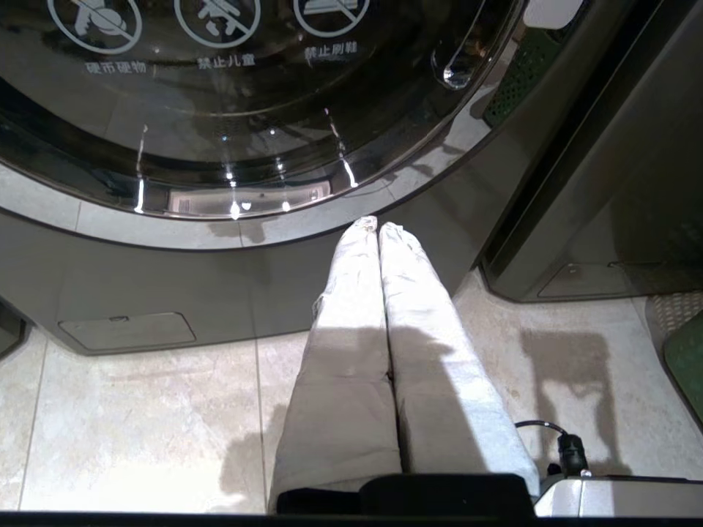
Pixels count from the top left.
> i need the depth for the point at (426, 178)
0.489 m
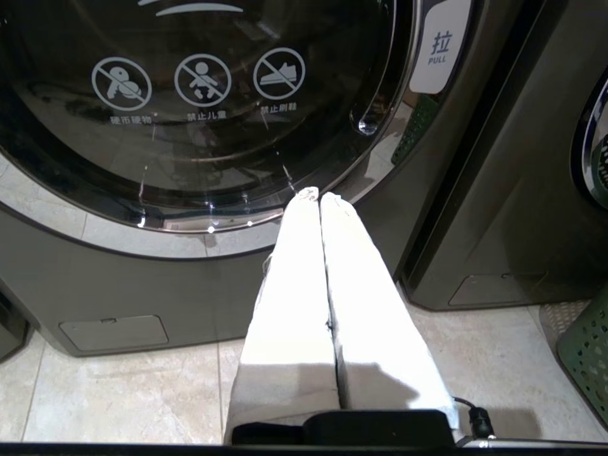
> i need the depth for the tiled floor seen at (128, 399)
0.730 m
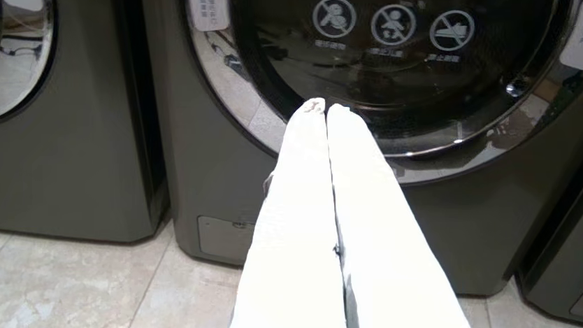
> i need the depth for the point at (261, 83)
0.648 m
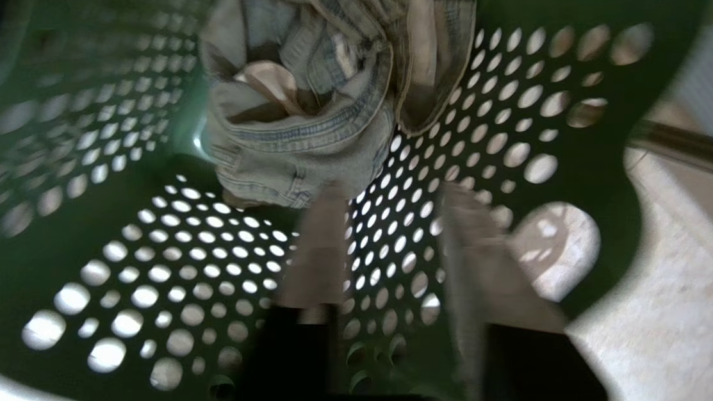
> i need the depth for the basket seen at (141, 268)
0.350 m
